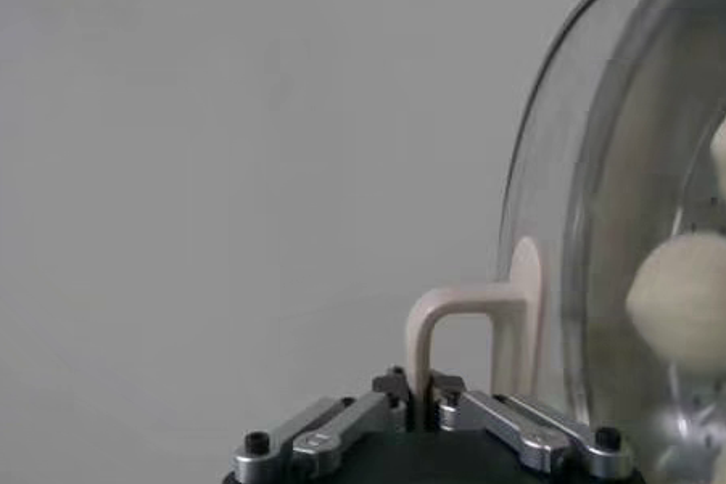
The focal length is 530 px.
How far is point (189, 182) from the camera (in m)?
0.540
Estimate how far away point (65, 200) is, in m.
0.548
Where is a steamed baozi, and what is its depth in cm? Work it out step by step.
Location: (694, 299)
Edge pixels: (672, 362), (724, 237)
Size in the image = √((724 - 672)² + (362 - 237)²) = 135 px
True size ≈ 7.3 cm
Depth = focal length × true size / size in the image = 530 × 7.3 / 135 = 28.7 cm
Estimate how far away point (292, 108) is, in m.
0.527
